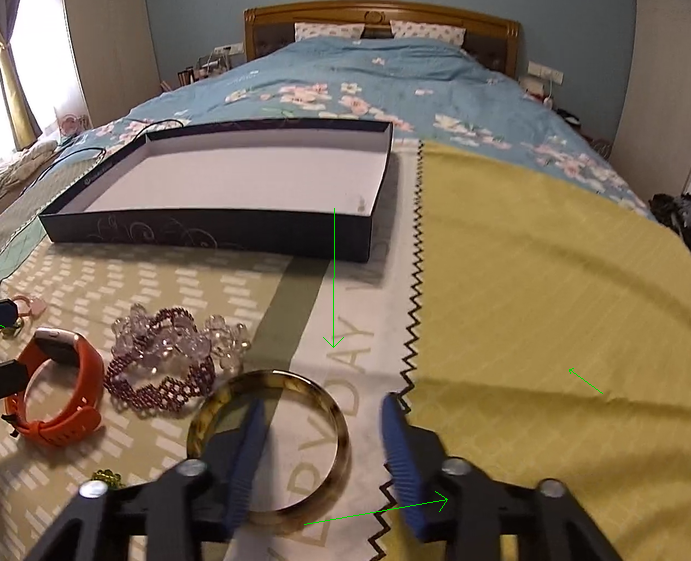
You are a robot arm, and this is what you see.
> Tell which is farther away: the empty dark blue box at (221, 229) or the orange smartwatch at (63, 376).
empty dark blue box
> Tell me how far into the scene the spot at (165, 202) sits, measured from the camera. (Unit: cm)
25.5
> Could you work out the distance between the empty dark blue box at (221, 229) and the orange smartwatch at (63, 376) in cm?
12.9
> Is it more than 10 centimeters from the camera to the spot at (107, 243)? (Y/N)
Y
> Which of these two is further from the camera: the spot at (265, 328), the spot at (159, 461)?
spot at (265, 328)
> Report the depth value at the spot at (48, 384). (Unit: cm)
12.5
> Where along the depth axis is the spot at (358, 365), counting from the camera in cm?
14.2
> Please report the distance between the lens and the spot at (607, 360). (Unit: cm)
14.0
